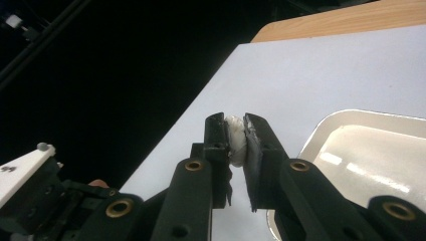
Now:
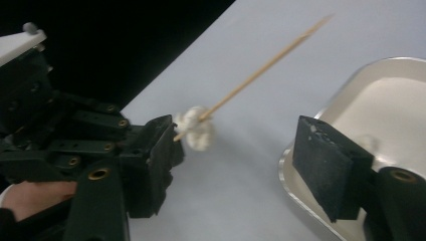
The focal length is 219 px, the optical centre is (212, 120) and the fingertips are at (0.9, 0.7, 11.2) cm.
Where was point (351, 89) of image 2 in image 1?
[317, 139]
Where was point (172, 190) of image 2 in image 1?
out of view
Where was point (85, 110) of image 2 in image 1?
[92, 197]
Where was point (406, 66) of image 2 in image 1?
[353, 116]
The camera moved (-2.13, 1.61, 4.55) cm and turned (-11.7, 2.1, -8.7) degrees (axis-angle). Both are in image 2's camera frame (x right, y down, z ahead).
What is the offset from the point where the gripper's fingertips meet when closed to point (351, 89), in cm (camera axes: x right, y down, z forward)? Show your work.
In image 1: (317, 139)
Lens distortion: small
Corrected for the turn = (317, 139) rotated by (11.7, -2.1, 8.7) degrees = (306, 109)
Parallax in x = 306 - 351 = -45 px
Pixels from centre = 306 - 212 = 94 px
Depth = (focal length * move right - pixels from centre * move ahead) / parallax = (219 * (-2.13) - 94 * 4.55) / (-45) = (-466.47 - 427.7) / (-45) = -894.17 / (-45) = 19.9 cm
Right of the camera = (x - centre x) * depth / focal length = (351 - 212) * 19.9 / 219 = 12.6 cm
Down from the camera = (y - centre y) * depth / focal length = (89 - 120) * 19.9 / 219 = -2.8 cm
From the fingertips = (right, down, depth) - fingertips = (12.6, -2.8, 19.9) - (0.9, 0.7, 11.2) = (11.7, -3.5, 8.7) cm
Between the fingers? no
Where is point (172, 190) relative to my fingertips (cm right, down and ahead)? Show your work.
In image 1: out of view, so can't triangulate
Estimated depth ≈ 25.5 cm
Right of the camera = (x - centre x) * depth / focal length = (172 - 212) * 25.5 / 219 = -4.7 cm
Down from the camera = (y - centre y) * depth / focal length = (190 - 120) * 25.5 / 219 = 8.2 cm
From the fingertips = (right, down, depth) - fingertips = (-4.7, 8.2, 25.5) - (0.9, 0.7, 11.2) = (-5.6, 7.5, 14.3) cm
Between the fingers? no
